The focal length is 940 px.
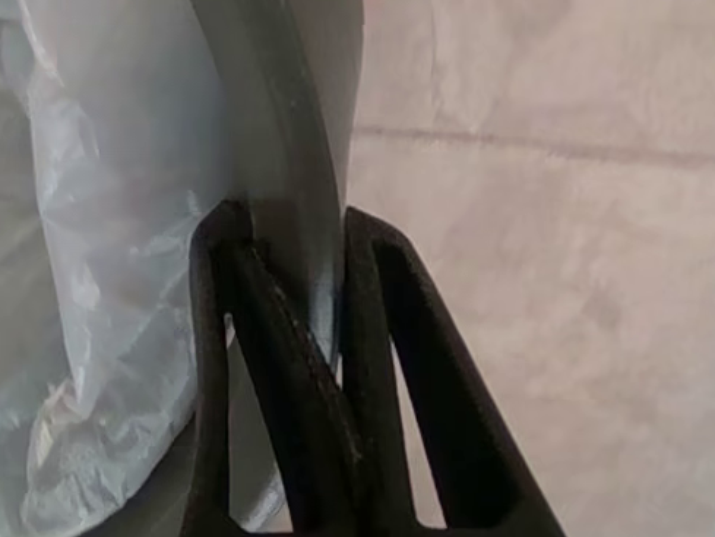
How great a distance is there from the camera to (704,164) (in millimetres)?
423

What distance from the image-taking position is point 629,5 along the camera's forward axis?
379 mm

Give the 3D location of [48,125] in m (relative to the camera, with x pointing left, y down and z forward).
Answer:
(0.040, -0.019, 0.119)

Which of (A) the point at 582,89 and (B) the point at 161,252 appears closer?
(B) the point at 161,252

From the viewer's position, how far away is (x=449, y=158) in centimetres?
41.8

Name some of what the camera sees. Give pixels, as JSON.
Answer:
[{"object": "grey ring", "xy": [274, 8]}]

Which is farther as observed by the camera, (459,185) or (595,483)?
(595,483)

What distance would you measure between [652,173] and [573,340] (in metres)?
0.097

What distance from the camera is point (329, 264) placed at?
0.127 m

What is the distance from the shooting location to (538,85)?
0.399 m

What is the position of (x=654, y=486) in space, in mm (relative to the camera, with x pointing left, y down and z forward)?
(-163, 121, 544)

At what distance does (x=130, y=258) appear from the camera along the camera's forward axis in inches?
5.25

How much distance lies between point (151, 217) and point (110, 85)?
21 millimetres

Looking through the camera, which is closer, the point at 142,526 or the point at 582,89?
the point at 142,526

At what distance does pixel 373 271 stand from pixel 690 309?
381 millimetres

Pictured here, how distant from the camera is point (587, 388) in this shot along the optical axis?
1.641 ft

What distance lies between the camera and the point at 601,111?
40.7cm

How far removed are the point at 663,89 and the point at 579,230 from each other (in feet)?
0.240
